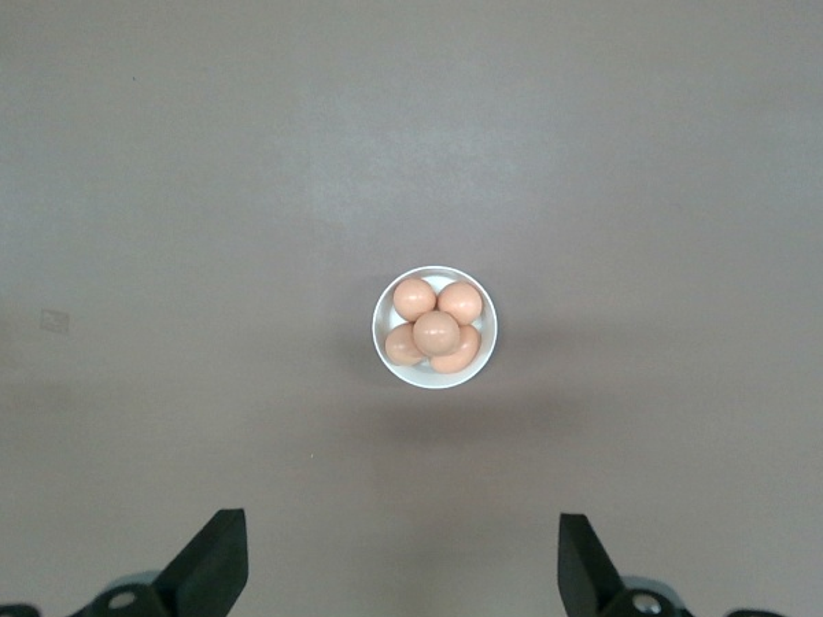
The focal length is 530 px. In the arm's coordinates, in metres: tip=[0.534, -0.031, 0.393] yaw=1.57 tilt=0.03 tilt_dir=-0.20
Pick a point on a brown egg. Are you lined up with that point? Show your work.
Brown egg: pixel (436, 332)
Where the gripper would land: (429, 343)
Error right in the image ≈ 0.008 m
Error up in the image ≈ 0.010 m
Image right, in the arm's axes = (cos(yaw), sin(yaw)) = (cos(1.57), sin(1.57)) = (0.001, 1.000)
Image up, in the arm's axes = (-sin(yaw), cos(yaw)) = (-1.000, 0.001)
Move = error right * image right + error up * image up = 0.008 * (0.001, 1.000) + 0.010 * (-1.000, 0.001) = (-0.010, 0.008) m
New position = tip + move = (0.534, -0.031) + (-0.010, 0.008) = (0.524, -0.023) m
Length of the move = sqrt((-0.010)^2 + 0.008^2) = 0.013 m
Lined up (within 0.02 m)? 0.013 < 0.02, so yes
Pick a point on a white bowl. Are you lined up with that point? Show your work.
White bowl: pixel (421, 376)
Where the gripper would land: (429, 343)
Error right in the image ≈ -0.008 m
Error up in the image ≈ -0.038 m
Image right, in the arm's axes = (cos(yaw), sin(yaw)) = (cos(1.57), sin(1.57)) = (0.001, 1.000)
Image up, in the arm's axes = (-sin(yaw), cos(yaw)) = (-1.000, 0.001)
Move = error right * image right + error up * image up = -0.008 * (0.001, 1.000) + (-0.038) * (-1.000, 0.001) = (0.038, -0.008) m
New position = tip + move = (0.534, -0.031) + (0.038, -0.008) = (0.572, -0.039) m
Length of the move = sqrt(0.038^2 + (-0.008)^2) = 0.039 m
Lined up (within 0.02 m)? 0.039 >= 0.02, so no
